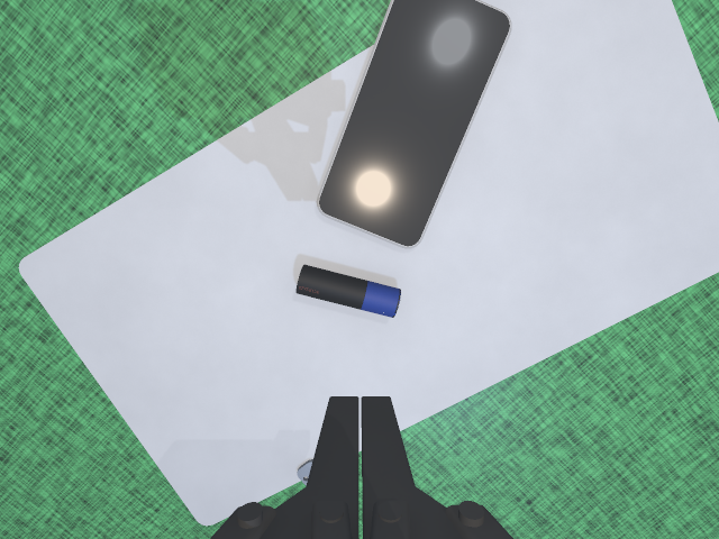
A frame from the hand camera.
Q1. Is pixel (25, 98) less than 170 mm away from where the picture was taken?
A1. no

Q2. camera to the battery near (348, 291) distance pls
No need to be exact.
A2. about 248 mm

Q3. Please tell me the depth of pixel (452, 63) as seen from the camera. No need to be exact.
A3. about 235 mm

